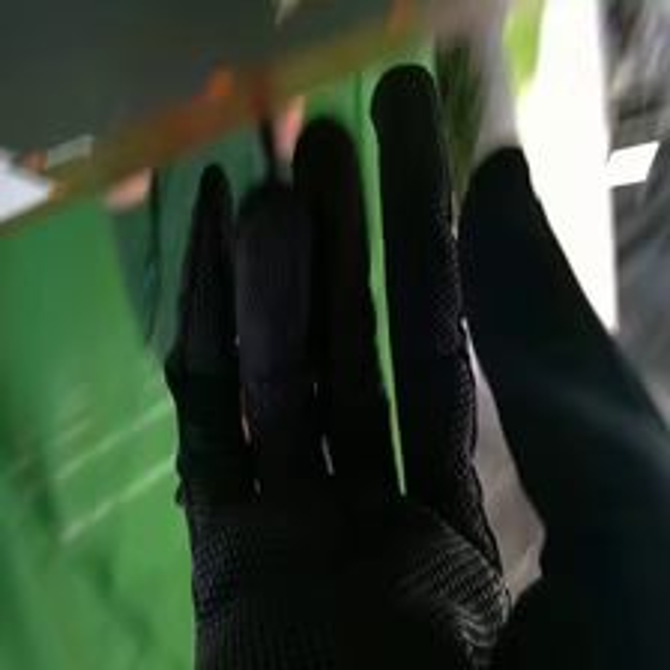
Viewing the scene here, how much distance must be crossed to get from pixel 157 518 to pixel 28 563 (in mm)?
283

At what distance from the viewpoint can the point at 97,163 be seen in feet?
0.764

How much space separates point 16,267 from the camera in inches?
31.28

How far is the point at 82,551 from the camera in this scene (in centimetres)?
90.3

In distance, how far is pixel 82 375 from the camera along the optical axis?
2.860 ft

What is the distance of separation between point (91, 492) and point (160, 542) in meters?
0.197

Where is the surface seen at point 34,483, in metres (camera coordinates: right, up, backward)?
(-0.763, -0.212, -0.841)

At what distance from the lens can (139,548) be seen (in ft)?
3.171

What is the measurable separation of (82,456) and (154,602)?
1.038 feet

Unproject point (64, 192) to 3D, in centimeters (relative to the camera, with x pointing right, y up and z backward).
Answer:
(-20.5, 5.9, -25.1)

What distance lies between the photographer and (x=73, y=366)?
0.862 metres

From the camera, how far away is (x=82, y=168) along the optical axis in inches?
9.05

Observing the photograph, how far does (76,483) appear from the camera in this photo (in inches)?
34.82

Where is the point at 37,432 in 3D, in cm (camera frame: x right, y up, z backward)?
(-75.2, -14.0, -83.7)

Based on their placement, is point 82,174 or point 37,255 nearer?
point 82,174

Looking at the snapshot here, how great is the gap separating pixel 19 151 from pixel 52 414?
0.894m

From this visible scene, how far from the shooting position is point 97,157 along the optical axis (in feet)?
0.735

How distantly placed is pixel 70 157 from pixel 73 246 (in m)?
0.814

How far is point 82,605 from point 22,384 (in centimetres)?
36.7
